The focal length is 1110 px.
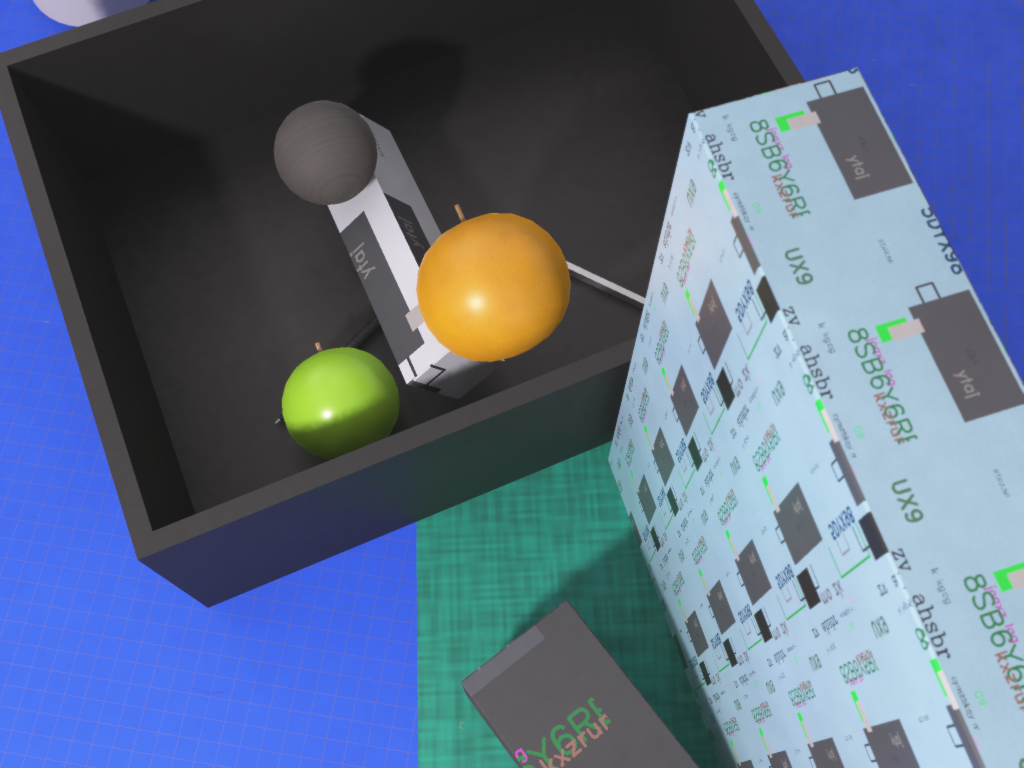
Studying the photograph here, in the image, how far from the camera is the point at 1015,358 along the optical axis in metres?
0.660

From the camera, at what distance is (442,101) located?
0.728 meters

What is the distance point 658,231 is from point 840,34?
0.201 metres

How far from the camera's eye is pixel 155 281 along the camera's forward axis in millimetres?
681

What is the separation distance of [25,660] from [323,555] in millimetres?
170

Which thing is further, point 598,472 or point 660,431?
point 598,472

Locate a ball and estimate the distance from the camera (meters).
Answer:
(325,152), 0.588 meters

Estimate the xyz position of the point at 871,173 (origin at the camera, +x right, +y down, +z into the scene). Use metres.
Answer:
(0.103, -0.060, 0.318)

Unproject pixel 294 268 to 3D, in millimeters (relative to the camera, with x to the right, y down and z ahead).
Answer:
(-134, -71, 683)

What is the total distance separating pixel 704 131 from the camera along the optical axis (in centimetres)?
32.3

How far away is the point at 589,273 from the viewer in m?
0.672

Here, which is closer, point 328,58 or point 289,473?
point 289,473

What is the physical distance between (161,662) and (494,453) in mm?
216

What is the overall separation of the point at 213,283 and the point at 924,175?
0.453 metres

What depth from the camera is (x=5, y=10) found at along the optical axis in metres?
0.763

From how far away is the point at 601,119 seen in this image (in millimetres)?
721

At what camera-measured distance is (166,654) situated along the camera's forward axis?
0.601 m

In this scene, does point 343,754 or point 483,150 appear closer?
point 343,754
